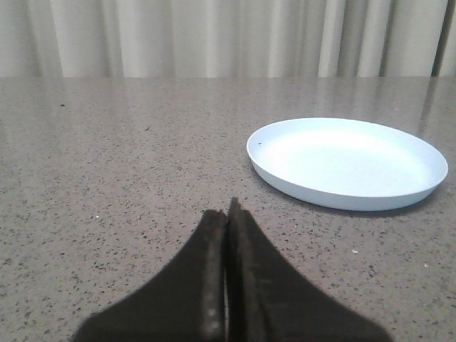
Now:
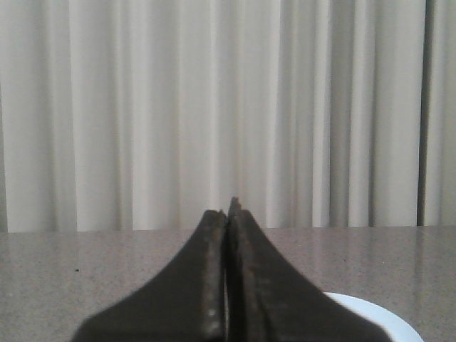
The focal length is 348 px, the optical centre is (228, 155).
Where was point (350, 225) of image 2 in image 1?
[360, 74]
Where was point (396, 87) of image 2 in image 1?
out of view
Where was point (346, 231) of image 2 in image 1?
[354, 81]
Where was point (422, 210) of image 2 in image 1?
[439, 60]
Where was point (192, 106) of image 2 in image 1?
out of view
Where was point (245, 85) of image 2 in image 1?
out of view
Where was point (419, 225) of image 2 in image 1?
[434, 74]
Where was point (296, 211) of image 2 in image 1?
[302, 61]
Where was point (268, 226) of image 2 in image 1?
[269, 75]
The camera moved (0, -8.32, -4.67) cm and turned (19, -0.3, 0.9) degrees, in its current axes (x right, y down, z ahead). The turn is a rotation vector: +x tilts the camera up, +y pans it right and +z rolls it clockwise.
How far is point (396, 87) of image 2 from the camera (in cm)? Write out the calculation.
In image 1: out of view, so can't triangulate
Estimated depth ≈ 79.9 cm
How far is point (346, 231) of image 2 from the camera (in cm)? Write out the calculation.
In image 1: (354, 81)
Lens distortion: small
Corrected for the turn = (354, 81) rotated by (-19, 0.3, -0.9) degrees = (354, 196)
Parallax in y = 196 - 231 = -35 px
Pixels from centre = 196 - 155 = 41 px
Depth = (focal length · move down - pixels from centre · move ahead) / parallax = (348 · (-8.32) - 41 · (-4.67)) / (-35) = (-2895.36 - (-191.47)) / (-35) = -2703.89 / (-35) = 77.3 cm
